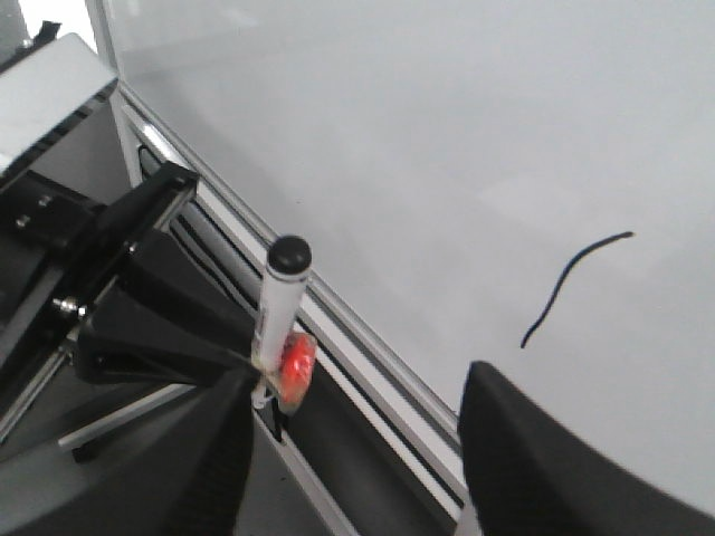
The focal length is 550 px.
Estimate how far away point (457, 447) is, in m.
0.402
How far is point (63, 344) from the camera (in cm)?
20.5
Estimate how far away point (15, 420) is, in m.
0.194
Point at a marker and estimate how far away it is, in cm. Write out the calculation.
Pixel: (286, 273)
Opposite edges: (259, 300), (298, 308)
Apparent span = sqrt((298 - 259)**2 + (308 - 300)**2) = 40 px
Real span ~ 1.3 cm
Distance from the camera = focal length * real span / apparent span = 550 * 1.3 / 40 = 17.9 cm
